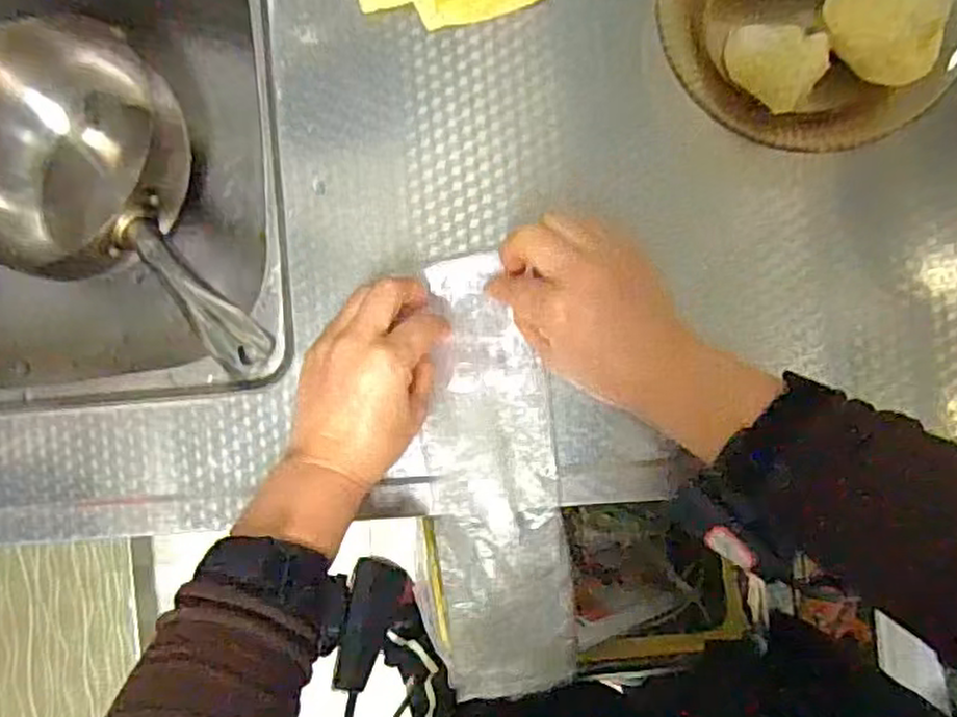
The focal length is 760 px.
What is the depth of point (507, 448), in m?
0.458
